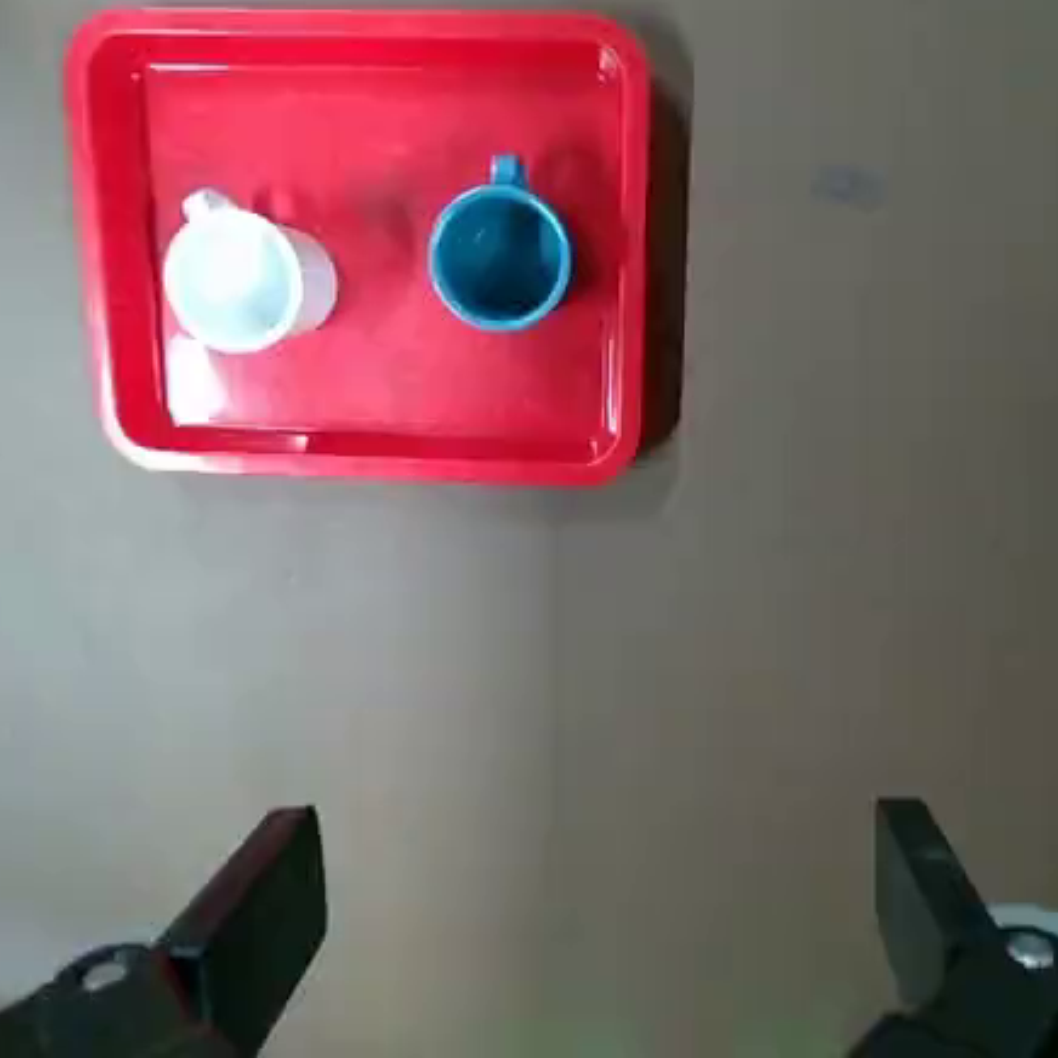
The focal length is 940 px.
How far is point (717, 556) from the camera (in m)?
0.599
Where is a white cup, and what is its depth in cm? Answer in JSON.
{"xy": [246, 282], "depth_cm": 54.5}
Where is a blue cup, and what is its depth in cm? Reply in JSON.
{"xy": [501, 260], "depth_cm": 56.0}
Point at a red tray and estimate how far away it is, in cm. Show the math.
Location: (365, 416)
Opposite edges: (84, 244), (686, 250)
Span in the image = sqrt((686 - 84)^2 + (250 - 244)^2) = 602 px
Physical span: about 35.5 cm
Distance from the camera = focal length * physical span / span in the image = 940 * 35.5 / 602 = 55.4 cm
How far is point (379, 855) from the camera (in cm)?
65.4
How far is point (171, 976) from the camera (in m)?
0.096
